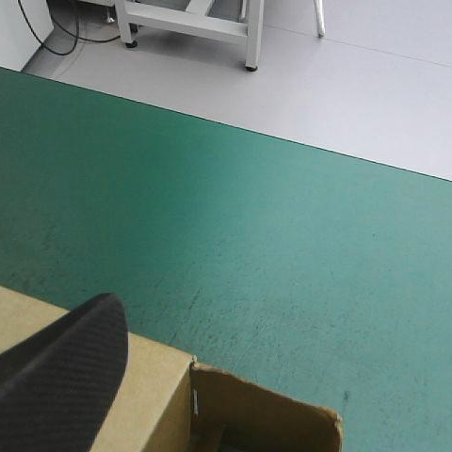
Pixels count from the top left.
Relative to my fingers, the box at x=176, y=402 is on my left.
Aiming the end effector at the box requires, in the camera image, a move down.
The photo places the box at a depth of 30.8 cm.
